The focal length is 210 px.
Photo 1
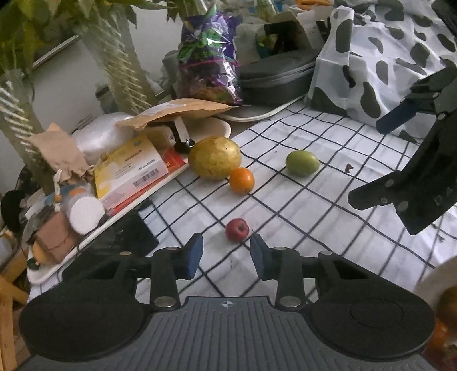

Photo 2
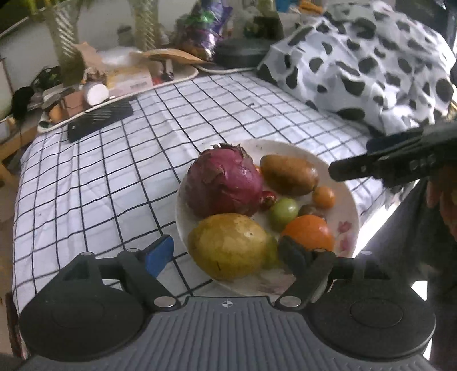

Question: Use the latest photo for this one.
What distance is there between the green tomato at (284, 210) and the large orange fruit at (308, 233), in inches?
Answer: 1.8 in

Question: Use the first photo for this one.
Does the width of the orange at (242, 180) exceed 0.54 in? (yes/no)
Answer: yes

